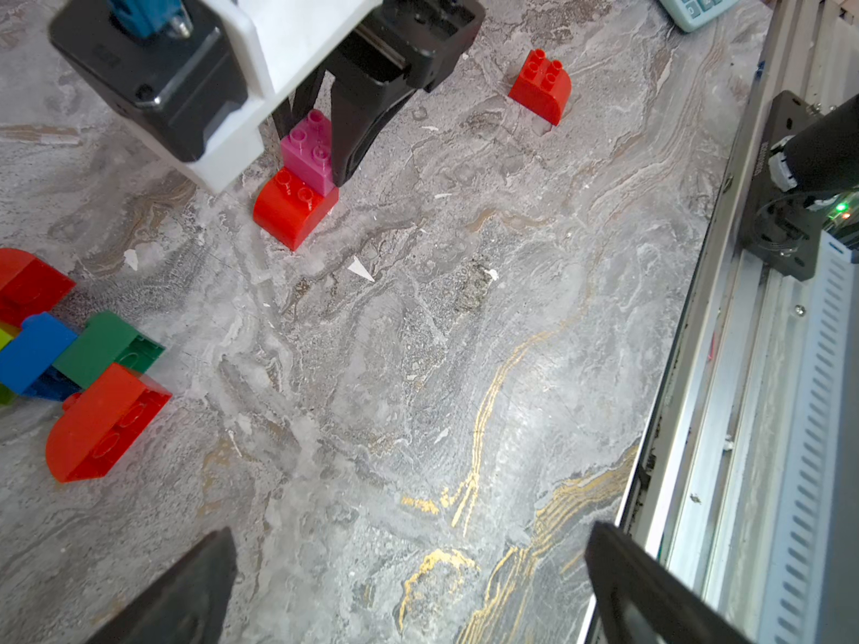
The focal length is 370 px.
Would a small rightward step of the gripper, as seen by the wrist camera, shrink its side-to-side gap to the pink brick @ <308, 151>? no
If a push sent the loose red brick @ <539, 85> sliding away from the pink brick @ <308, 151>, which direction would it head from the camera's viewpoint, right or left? right
